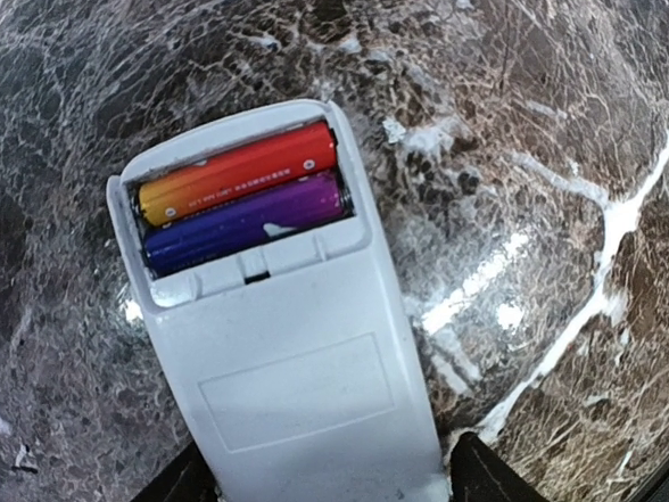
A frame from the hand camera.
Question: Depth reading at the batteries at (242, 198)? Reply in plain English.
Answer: The batteries at (242, 198) is at a depth of 3.0 inches.

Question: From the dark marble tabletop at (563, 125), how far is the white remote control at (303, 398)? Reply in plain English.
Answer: The Euclidean distance from the dark marble tabletop at (563, 125) to the white remote control at (303, 398) measures 3.9 inches.

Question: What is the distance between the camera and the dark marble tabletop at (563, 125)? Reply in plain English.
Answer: The dark marble tabletop at (563, 125) appears at a camera distance of 3.7 inches.

